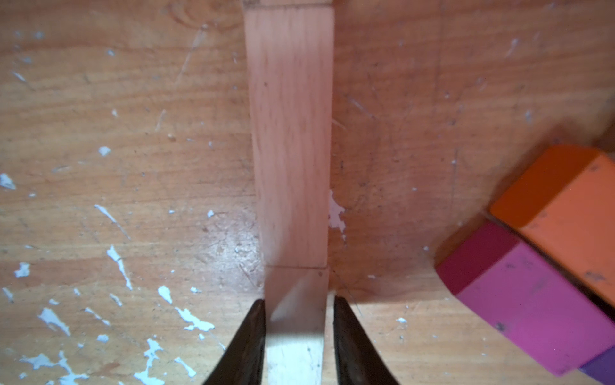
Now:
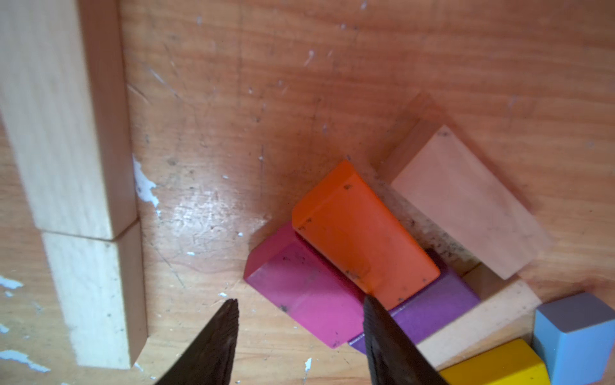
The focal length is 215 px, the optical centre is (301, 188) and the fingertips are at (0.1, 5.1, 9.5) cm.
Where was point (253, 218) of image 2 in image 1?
[441, 229]
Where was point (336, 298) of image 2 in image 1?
[569, 310]
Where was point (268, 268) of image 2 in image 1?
[487, 279]
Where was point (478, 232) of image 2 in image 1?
out of view
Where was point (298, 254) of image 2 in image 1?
[525, 259]
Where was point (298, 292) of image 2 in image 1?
[521, 305]
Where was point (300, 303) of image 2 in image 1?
[522, 319]
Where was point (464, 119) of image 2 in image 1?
out of view
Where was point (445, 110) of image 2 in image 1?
out of view
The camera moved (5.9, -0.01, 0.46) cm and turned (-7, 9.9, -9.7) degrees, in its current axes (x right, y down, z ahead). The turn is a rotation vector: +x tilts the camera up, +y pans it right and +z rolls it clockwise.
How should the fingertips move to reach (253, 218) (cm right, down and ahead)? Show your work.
Match in image 1: (441, 229)
Lens distortion: small
Corrected for the turn = (441, 229) rotated by (7, -9.9, 9.7) degrees = (385, 218)
Shift in x = 385 - 253 = 132 px
Pixels from centre = 385 - 301 = 84 px
Depth = (focal length * move right - pixels from centre * move ahead) / shift = (215 * 5.9 - 84 * 0.46) / 132 = (1268.5 - 38.64) / 132 = 1229.86 / 132 = 9.3 cm
Right of the camera = (x - centre x) * depth / focal length = (253 - 301) * 9.3 / 215 = -2.1 cm
Down from the camera = (y - centre y) * depth / focal length = (218 - 188) * 9.3 / 215 = 1.3 cm
Offset = (right, down, depth) - fingertips = (-2.1, 1.3, 9.3) - (0.1, 5.1, 9.5) = (-2.2, -3.8, -0.2) cm
Would closing now pinch that exact spot? no
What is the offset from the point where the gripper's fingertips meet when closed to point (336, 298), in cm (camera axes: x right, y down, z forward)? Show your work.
Match in image 1: (569, 310)
Lens distortion: small
Corrected for the turn = (569, 310) rotated by (7, -9.9, 9.7) degrees = (462, 293)
Shift in x = 462 - 336 = 126 px
Pixels from centre = 462 - 301 = 161 px
Depth = (focal length * move right - pixels from centre * move ahead) / shift = (215 * 5.9 - 161 * 0.46) / 126 = (1268.5 - 74.06) / 126 = 1194.44 / 126 = 9.5 cm
Right of the camera ~ 1.5 cm
Down from the camera ~ 4.5 cm
Offset = (right, down, depth) - fingertips = (1.5, 4.5, 9.5) - (0.1, 5.1, 9.5) = (1.4, -0.6, 0.0) cm
Would closing now pinch that exact spot? yes
